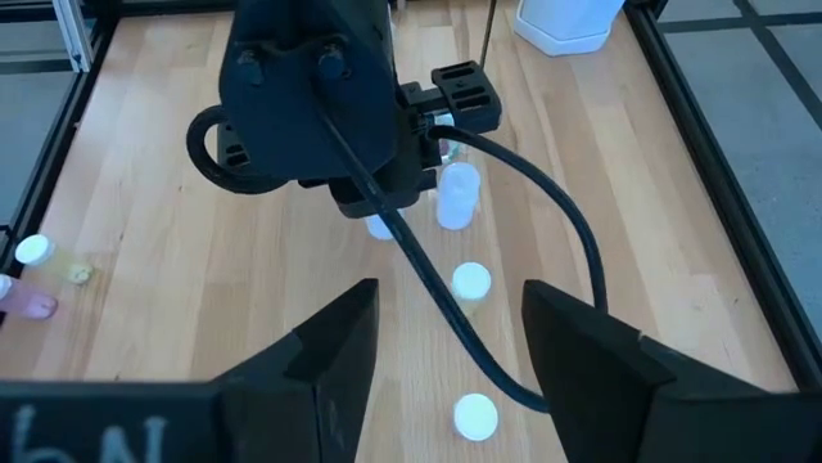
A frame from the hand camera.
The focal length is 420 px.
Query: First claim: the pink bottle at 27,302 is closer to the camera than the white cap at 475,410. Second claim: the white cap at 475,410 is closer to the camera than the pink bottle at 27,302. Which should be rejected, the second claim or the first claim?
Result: the first claim
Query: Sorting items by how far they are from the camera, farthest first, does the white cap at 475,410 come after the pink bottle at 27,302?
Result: yes
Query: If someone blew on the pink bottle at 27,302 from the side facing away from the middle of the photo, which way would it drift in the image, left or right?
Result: right
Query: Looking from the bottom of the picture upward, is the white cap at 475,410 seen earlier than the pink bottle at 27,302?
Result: yes
